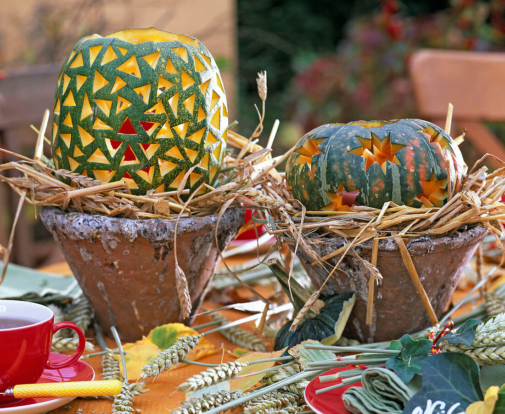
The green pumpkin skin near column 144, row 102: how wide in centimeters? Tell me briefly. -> The green pumpkin skin near column 144, row 102: about 17 cm.
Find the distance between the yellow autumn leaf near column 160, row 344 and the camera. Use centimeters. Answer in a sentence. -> It's about 73 cm away.
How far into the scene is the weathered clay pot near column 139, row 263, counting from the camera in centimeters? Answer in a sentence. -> The weathered clay pot near column 139, row 263 sits about 74 cm away.
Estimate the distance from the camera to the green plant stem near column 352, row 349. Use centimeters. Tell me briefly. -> Around 63 cm.
